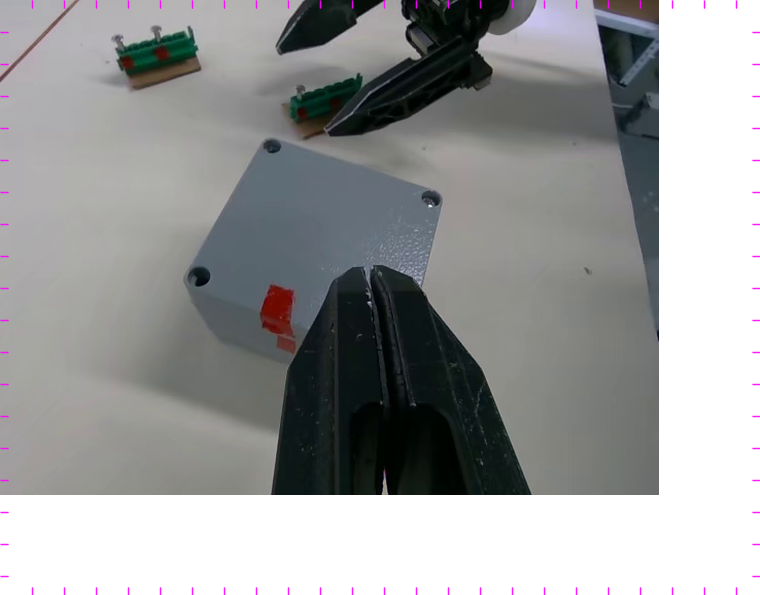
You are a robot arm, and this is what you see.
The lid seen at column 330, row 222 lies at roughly 5.8 in from the camera.
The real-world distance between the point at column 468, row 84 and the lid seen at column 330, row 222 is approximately 4.7 in.
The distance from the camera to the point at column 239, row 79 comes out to 10.7 in.
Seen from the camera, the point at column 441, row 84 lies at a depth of 7.9 in.
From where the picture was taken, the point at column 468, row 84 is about 8.2 in away.
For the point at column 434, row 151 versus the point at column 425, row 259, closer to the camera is the point at column 425, row 259.
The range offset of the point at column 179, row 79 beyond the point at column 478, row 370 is 8.0 in.
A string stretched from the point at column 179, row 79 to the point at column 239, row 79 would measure 1.6 in.
